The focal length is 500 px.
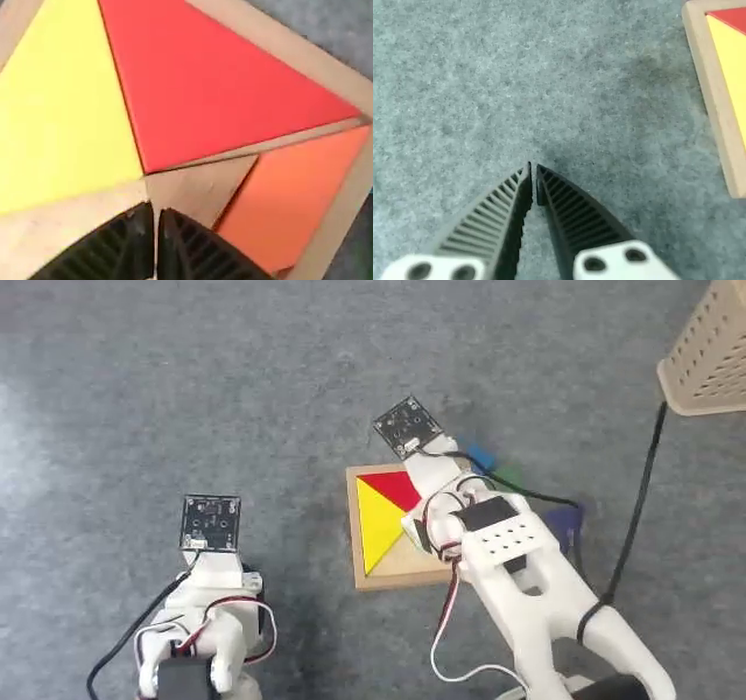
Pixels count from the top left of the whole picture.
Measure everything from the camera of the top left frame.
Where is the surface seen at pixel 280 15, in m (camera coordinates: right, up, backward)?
(0.030, 0.040, -0.162)

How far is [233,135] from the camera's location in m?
0.152

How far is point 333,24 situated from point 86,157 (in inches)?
3.56

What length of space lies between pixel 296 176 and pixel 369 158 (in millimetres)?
24

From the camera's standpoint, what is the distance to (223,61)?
0.494 feet

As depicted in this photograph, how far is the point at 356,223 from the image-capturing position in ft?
0.548

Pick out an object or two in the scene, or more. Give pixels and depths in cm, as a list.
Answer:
- red triangle (195, 75): 15.0 cm
- yellow triangle (43, 130): 14.5 cm

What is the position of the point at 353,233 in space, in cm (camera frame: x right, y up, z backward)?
(5.5, -3.1, -16.7)

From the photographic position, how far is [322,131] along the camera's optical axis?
15.5 cm

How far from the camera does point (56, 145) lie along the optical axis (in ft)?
0.476

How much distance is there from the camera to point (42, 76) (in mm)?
144

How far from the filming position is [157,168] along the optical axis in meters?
0.148

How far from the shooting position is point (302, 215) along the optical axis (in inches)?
6.10

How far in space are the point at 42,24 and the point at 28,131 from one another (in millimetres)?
31
